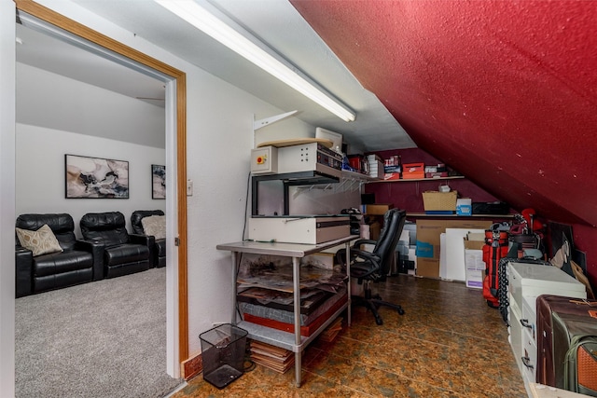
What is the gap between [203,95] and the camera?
203 cm

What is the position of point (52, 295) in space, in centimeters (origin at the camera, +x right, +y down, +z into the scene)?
(-303, 119, 333)

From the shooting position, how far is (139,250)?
4.48 m

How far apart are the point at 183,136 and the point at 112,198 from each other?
4.21 m

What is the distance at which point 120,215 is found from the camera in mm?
5020

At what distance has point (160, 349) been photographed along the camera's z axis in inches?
84.7

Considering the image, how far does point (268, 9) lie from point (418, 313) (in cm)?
289

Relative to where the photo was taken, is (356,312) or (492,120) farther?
(356,312)

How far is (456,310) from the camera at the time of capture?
9.30 feet

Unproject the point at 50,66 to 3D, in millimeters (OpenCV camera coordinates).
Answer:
(-2475, -1324, 2705)

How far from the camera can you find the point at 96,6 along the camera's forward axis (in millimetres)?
1370

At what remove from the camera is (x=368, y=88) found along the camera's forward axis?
6.59 ft

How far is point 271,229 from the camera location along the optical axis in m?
2.15

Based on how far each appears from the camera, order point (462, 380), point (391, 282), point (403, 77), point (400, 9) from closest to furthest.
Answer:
point (400, 9)
point (403, 77)
point (462, 380)
point (391, 282)

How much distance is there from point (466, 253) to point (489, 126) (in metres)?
3.27

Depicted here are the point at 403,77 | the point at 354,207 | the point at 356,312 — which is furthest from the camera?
the point at 354,207

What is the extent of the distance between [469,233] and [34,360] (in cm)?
481

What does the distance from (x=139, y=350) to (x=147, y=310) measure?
34.1 inches

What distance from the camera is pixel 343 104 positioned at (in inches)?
99.9

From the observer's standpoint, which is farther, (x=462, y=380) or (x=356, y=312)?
(x=356, y=312)

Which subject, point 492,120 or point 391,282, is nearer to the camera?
point 492,120

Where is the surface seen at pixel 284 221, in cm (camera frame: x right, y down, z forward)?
(-11, 17, 209)

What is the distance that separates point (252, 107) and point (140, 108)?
2.47 m
